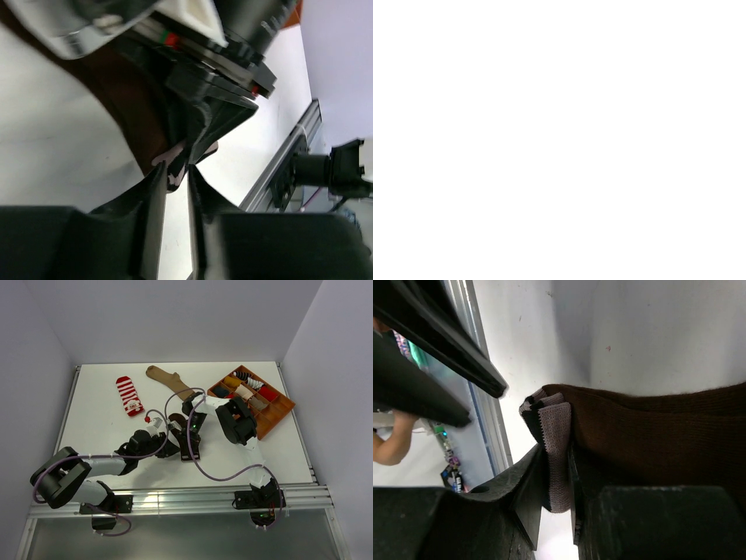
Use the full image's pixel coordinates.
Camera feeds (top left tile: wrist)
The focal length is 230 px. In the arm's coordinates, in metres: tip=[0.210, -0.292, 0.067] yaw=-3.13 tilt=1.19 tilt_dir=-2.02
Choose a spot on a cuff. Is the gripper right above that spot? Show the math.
Cuff: pixel (173, 174)
Spot straight below the gripper: (127, 167)
Error right in the image ≈ 0.027 m
Error up in the image ≈ -0.006 m
Image right, in the arm's axes = (cos(yaw), sin(yaw)) = (cos(-3.13), sin(-3.13)) = (-1.000, -0.012)
Image up, in the arm's axes = (-sin(yaw), cos(yaw)) = (0.012, -1.000)
Move = error right × image right + error up × image up = 0.027 × (-1.000, -0.012) + (-0.006) × (0.012, -1.000) = (-0.027, 0.006) m
Target = tip + move = (0.210, -0.292) + (-0.027, 0.006) = (0.183, -0.286) m
Length of the move = √((-0.027)² + 0.006²) = 0.028 m
Lined up (within 0.02 m)? 0.028 ≥ 0.02, so no
